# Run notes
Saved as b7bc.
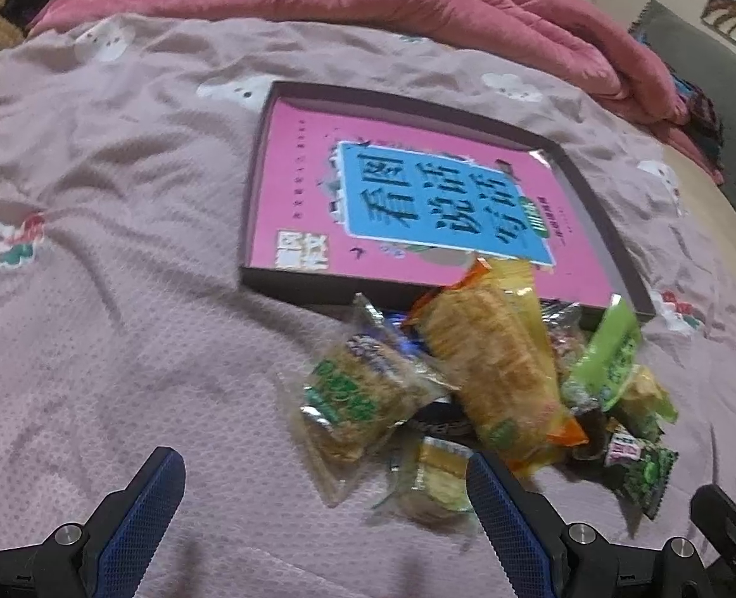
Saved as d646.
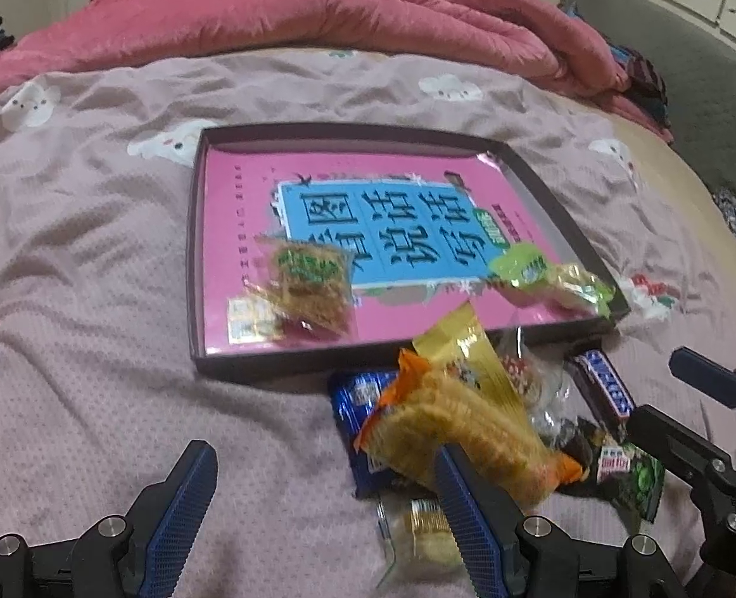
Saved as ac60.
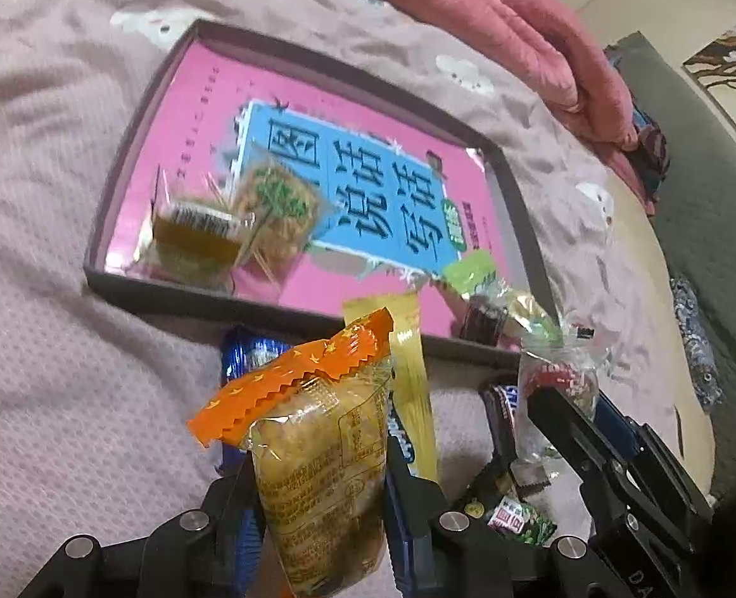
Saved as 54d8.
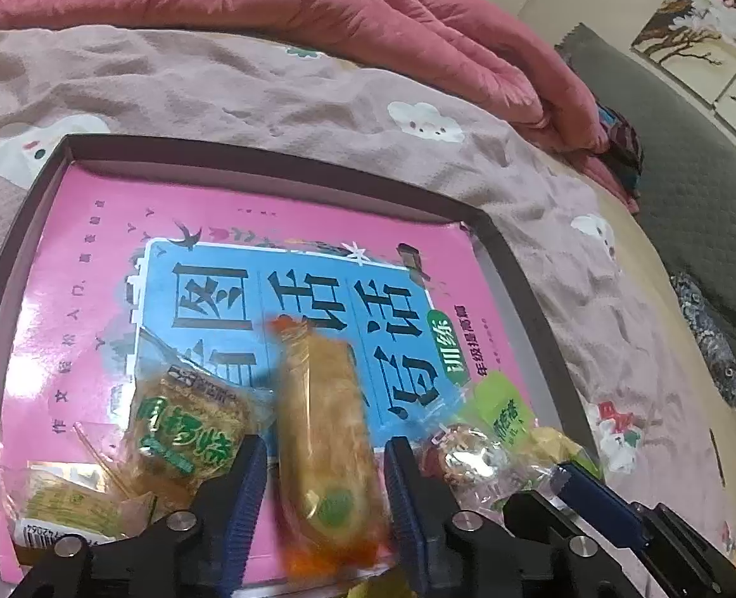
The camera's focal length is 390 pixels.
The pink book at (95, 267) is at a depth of 15.1 centimeters.
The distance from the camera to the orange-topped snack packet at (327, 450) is 12.5 centimeters.
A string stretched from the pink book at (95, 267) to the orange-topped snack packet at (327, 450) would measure 13.5 centimeters.
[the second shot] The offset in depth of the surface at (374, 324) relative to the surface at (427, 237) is -6.0 centimeters.
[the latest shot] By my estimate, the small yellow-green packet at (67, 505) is 6.9 centimeters from the camera.
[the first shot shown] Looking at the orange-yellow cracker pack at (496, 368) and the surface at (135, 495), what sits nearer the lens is the surface at (135, 495).
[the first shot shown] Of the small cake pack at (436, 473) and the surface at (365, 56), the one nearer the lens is the small cake pack at (436, 473).
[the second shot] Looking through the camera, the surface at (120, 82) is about 33.9 centimeters away.
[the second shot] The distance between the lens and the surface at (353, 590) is 13.6 centimeters.
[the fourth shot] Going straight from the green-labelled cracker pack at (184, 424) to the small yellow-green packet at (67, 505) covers 4.7 centimeters.
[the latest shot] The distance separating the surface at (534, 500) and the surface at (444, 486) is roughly 5.5 centimeters.
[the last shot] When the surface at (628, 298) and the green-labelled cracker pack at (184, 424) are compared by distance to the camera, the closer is the green-labelled cracker pack at (184, 424).
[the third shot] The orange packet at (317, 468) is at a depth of 7.5 centimeters.
